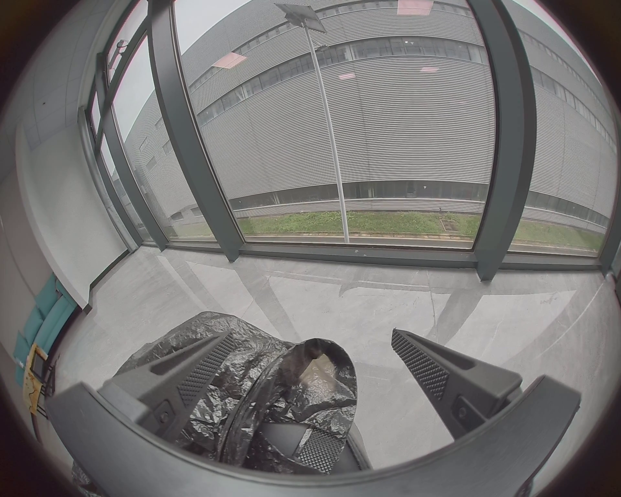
The range from the camera to the surface at <176, 285> is 1.041 meters.
The camera sees the surface at <348, 128> at a depth of 0.544 meters.
From the look of it, the surface at <332, 332> is 0.582 meters from the camera.
Looking through the camera, the surface at <311, 181> is about 0.736 meters away.
